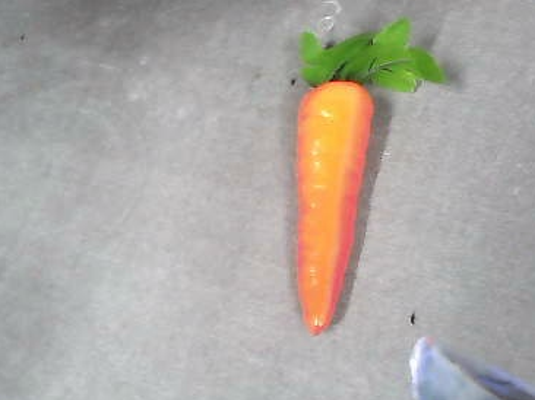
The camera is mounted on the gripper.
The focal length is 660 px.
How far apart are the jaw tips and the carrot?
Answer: About 26 centimeters
